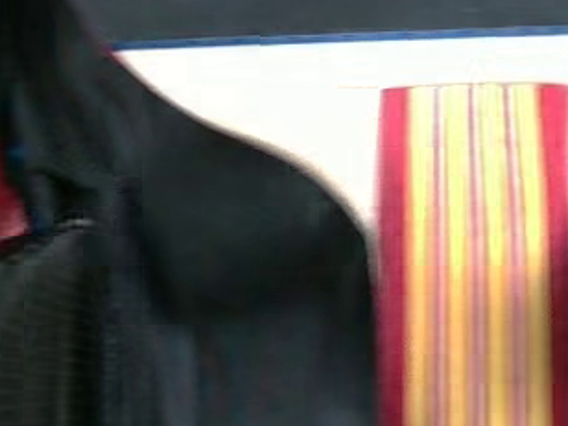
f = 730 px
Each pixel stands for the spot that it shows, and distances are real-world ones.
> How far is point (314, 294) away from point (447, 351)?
Point (314, 294) and point (447, 351) are 2 centimetres apart.
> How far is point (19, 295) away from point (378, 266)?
Point (19, 295) and point (378, 266) are 5 centimetres apart.
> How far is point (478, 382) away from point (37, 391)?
Point (478, 382) and point (37, 391) are 5 centimetres apart.
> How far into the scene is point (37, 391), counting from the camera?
Measured from the camera, point (37, 391) is 9 centimetres away.
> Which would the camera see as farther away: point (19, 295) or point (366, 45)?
Of the two, point (19, 295) and point (366, 45), the farther is point (366, 45).
